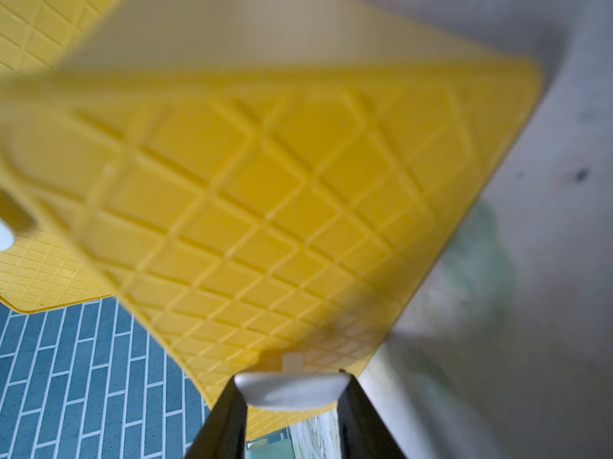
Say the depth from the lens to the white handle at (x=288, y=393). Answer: 0.079m
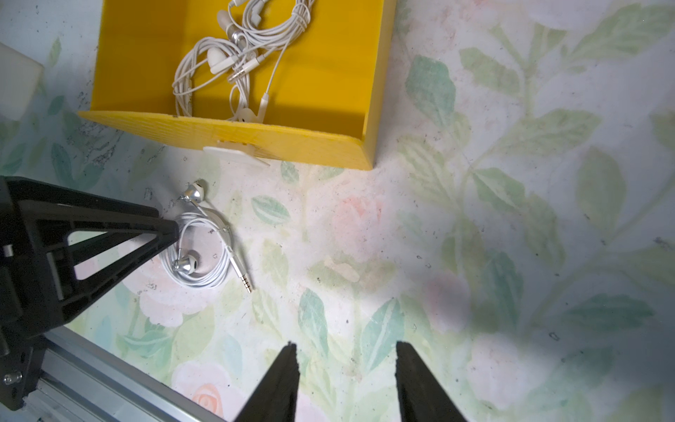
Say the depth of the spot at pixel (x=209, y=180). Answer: 0.205m
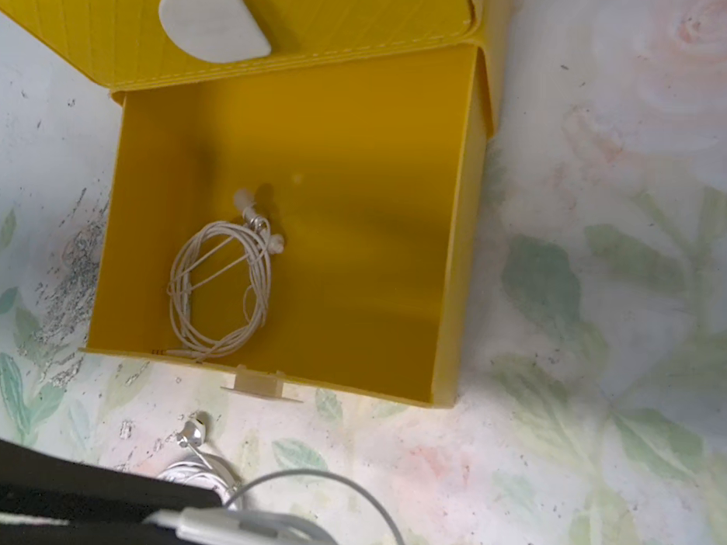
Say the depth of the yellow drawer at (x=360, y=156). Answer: 0.302m
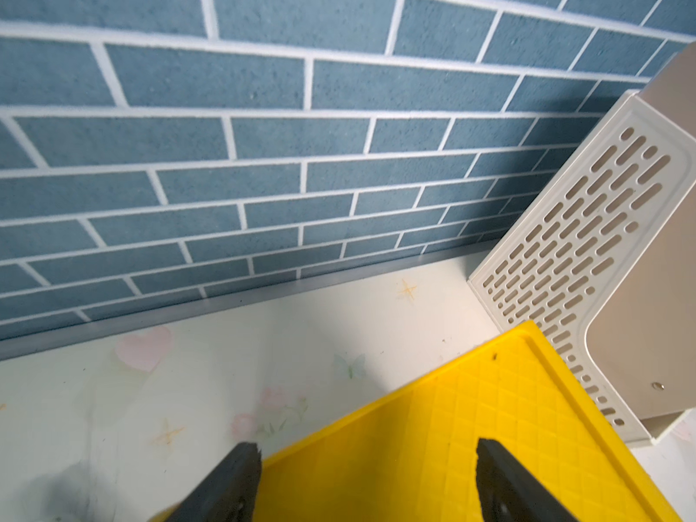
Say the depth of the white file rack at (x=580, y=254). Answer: 0.304m
